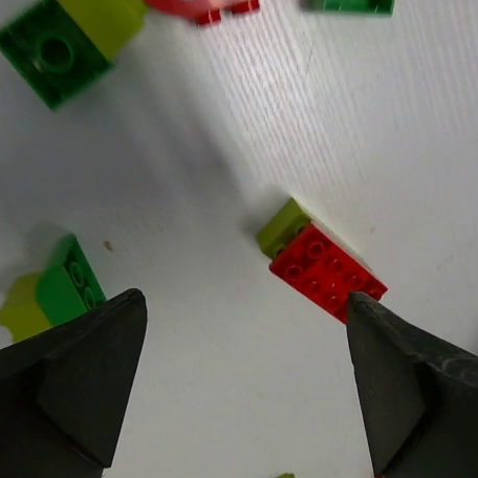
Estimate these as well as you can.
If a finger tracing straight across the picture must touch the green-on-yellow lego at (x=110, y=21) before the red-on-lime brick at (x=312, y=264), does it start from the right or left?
left
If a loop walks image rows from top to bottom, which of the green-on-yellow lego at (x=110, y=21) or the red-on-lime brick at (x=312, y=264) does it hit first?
the green-on-yellow lego
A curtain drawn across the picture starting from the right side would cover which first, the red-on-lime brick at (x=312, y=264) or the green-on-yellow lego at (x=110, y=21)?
the red-on-lime brick
